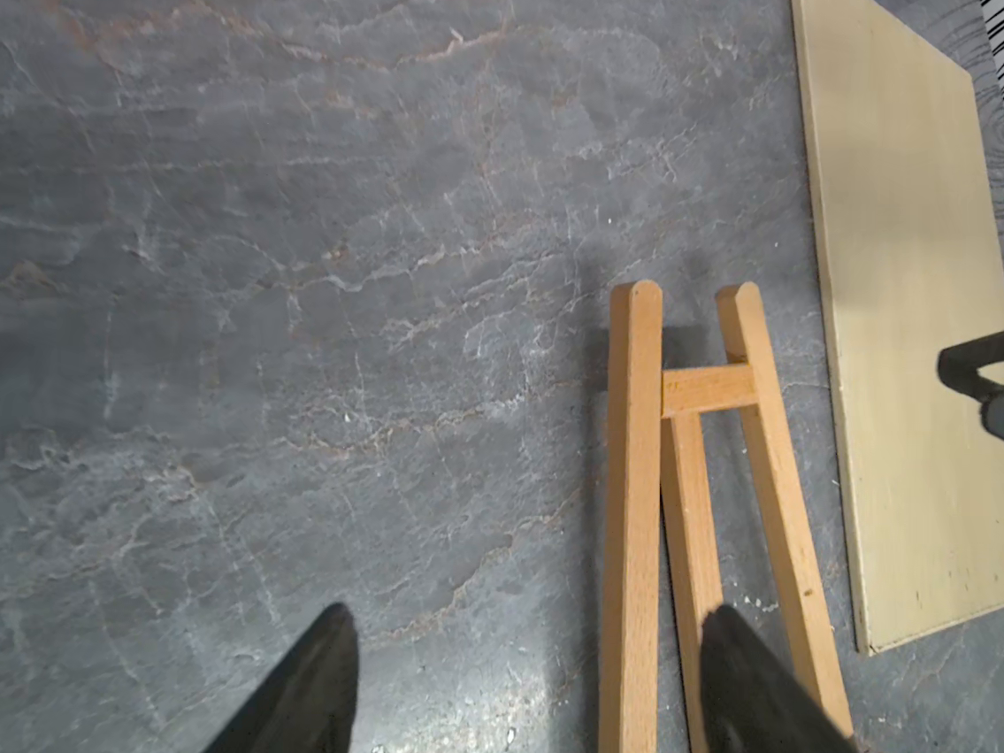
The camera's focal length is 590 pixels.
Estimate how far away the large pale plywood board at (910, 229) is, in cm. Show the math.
Physical size ≈ 44.5 cm
Opposite edges: (885, 12), (957, 621)
Size in the image = √((957 − 885)² + (621 − 12)²) = 613 px
Depth = focal length × physical size ÷ size in the image = 590 × 44.5 ÷ 613 = 42.8 cm
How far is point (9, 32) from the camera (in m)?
0.171
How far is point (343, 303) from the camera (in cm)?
21.2
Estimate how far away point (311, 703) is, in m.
0.075
